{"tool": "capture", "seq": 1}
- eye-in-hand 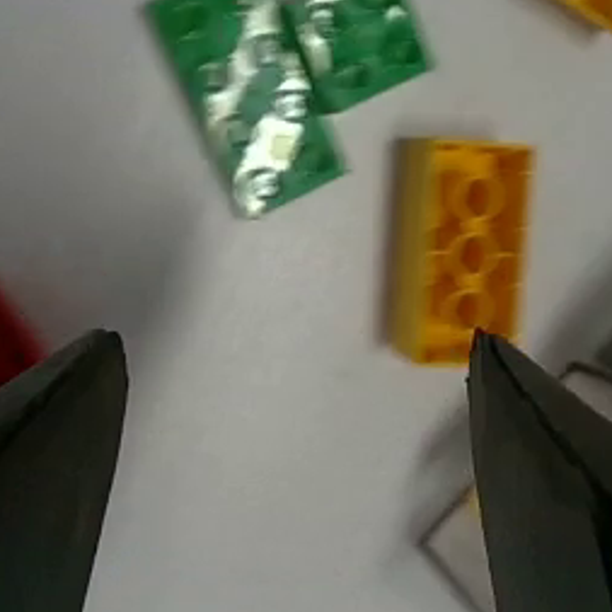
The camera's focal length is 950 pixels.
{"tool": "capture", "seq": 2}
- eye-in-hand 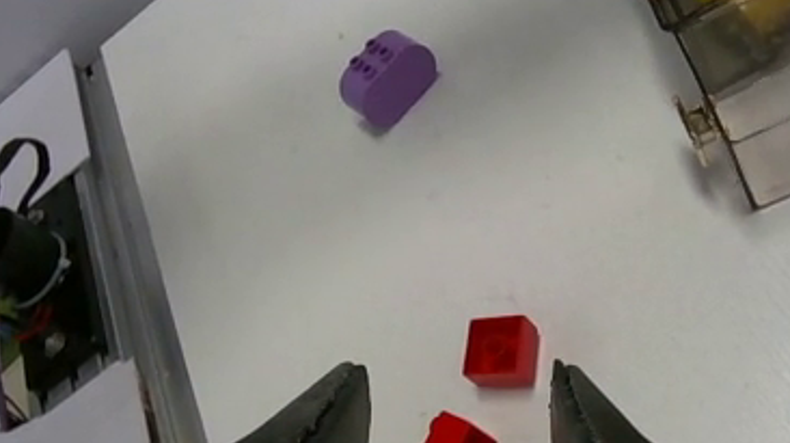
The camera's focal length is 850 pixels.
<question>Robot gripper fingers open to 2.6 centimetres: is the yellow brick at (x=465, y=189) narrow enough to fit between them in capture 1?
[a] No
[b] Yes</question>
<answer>a</answer>
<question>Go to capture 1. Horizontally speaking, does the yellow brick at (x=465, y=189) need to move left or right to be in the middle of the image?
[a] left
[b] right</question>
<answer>a</answer>
